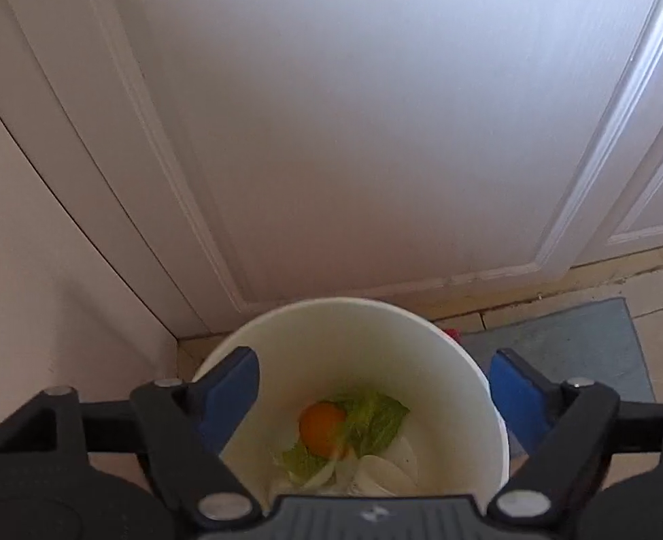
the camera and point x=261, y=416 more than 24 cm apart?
Yes.
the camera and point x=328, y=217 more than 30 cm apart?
Yes.
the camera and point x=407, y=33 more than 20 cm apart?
Yes.
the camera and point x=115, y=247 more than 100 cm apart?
No.
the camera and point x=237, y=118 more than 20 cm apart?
Yes.
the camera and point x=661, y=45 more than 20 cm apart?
Yes.
